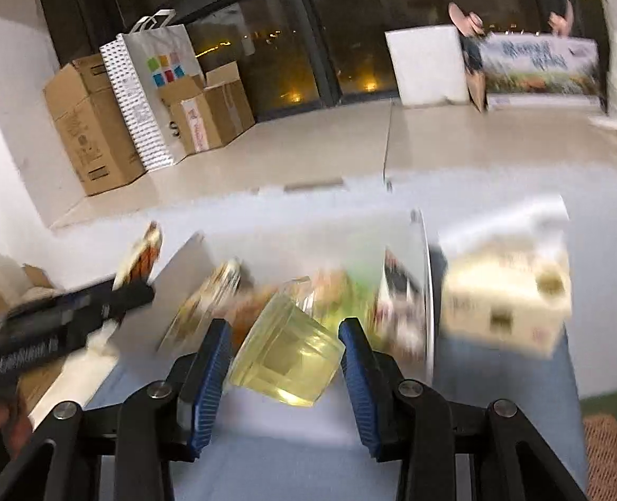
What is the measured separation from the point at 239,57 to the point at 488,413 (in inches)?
41.46

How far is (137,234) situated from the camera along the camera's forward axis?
59.4 centimetres

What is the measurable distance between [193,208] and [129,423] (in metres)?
0.49

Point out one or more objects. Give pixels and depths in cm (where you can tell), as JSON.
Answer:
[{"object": "bag", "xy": [139, 259]}, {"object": "cream carton", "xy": [505, 301], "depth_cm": 25.5}, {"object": "clear yellowish plastic cup", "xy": [288, 354]}]

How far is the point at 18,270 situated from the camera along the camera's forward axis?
986mm

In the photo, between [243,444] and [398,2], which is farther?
[398,2]

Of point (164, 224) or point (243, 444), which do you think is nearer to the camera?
point (243, 444)

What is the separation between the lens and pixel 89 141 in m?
0.71

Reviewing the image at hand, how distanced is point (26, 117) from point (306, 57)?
85.4 centimetres

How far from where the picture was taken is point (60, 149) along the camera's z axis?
74.3cm

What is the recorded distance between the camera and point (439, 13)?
642 millimetres

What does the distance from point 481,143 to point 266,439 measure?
0.47 metres

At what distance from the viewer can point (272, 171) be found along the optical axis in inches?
20.39

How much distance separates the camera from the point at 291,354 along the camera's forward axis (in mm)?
109

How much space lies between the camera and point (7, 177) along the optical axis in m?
0.64

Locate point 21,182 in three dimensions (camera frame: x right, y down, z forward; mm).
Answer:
(-797, -189, 631)

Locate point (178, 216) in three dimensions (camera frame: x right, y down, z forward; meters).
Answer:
(-0.225, -0.059, 0.532)

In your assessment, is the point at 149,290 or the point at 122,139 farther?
the point at 122,139
